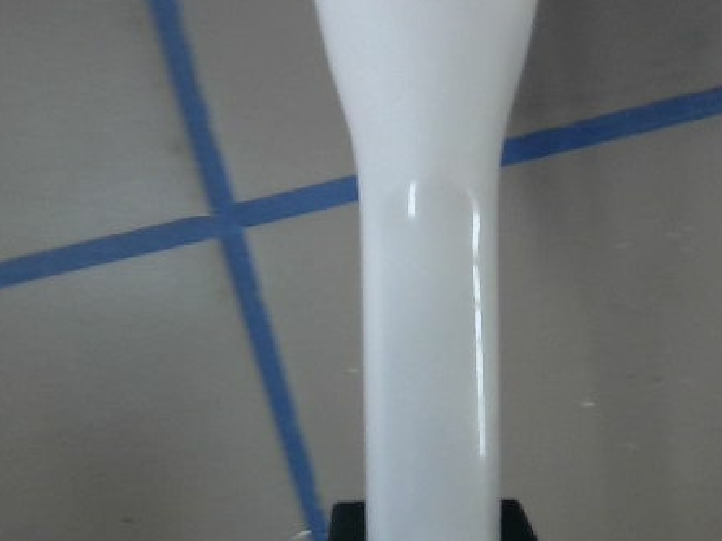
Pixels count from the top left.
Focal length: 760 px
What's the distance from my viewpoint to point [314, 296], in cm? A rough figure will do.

29 centimeters.

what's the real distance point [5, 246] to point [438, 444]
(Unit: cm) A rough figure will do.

Best guess: 22 centimeters.

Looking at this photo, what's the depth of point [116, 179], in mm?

About 266 millimeters.

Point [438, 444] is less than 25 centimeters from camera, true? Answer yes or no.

Yes

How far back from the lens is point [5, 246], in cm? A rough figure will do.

It's 27 centimeters away.

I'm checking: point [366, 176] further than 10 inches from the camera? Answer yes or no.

No

